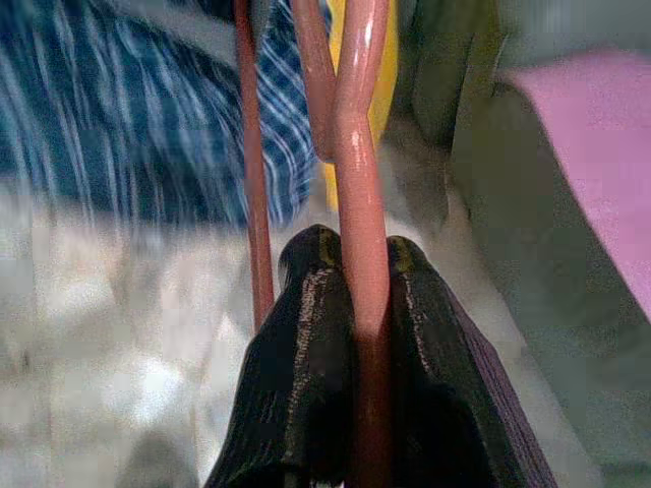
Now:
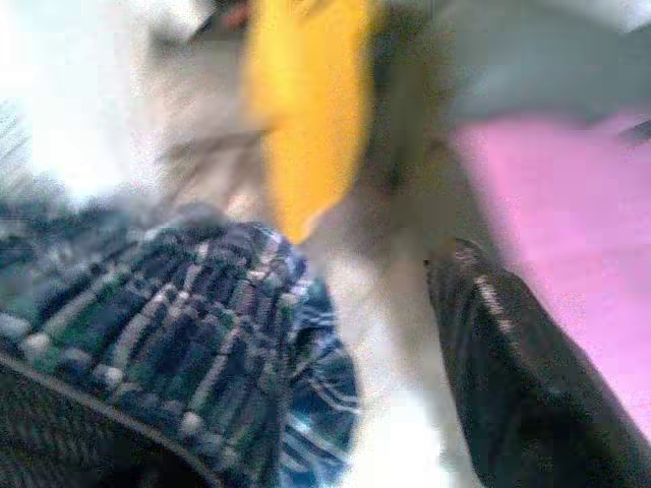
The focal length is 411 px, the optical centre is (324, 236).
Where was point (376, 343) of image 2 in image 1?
hidden
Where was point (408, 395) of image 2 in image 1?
hidden
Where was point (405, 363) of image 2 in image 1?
hidden
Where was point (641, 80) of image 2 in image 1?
out of view
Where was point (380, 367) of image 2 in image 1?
hidden
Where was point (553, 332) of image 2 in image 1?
on the gripper
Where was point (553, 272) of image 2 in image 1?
[634, 226]
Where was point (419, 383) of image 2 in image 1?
hidden
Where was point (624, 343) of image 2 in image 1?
out of view
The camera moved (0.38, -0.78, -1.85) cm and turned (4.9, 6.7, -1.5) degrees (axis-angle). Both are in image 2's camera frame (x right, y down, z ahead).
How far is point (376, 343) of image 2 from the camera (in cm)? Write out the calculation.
Match in image 1: hidden, so can't triangulate
Depth by eye ~ 85.5 cm
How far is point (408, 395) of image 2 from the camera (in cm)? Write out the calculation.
Match in image 1: hidden, so can't triangulate
Depth by eye ~ 79.8 cm
